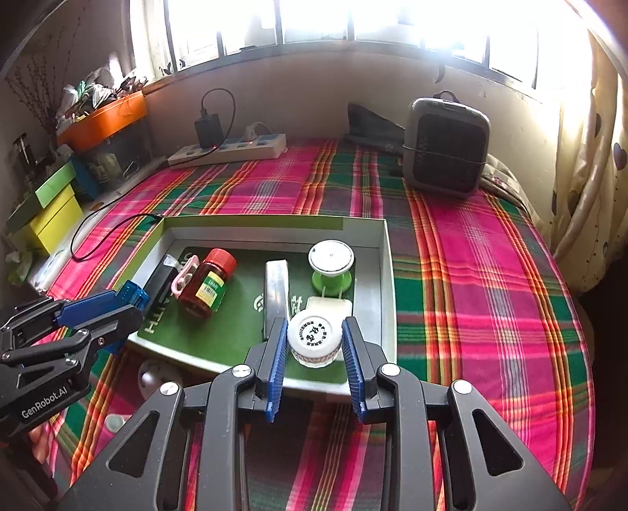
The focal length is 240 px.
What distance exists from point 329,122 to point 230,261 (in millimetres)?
387

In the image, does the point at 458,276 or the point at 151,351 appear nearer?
the point at 151,351

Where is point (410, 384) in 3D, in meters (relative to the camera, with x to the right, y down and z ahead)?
(0.033, 0.041, 0.070)

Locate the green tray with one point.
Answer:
[387, 275]

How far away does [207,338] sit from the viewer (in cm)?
17.5

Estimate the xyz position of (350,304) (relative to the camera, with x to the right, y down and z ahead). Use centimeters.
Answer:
(2.7, 2.9, 16.9)

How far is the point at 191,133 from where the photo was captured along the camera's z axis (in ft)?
1.598

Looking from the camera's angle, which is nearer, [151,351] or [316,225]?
[151,351]

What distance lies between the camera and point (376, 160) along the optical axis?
1.244 ft

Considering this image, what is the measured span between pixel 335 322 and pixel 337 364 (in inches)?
2.40

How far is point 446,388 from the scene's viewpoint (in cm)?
6.9

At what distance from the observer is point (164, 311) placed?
0.192m

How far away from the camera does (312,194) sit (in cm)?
30.6

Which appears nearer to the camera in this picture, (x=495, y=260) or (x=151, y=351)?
(x=151, y=351)

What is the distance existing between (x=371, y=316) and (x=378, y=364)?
0.330ft

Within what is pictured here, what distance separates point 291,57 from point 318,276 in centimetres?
44.3

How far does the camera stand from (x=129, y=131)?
1.344ft

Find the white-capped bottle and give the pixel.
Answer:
(313, 340)

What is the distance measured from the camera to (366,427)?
12.7 cm
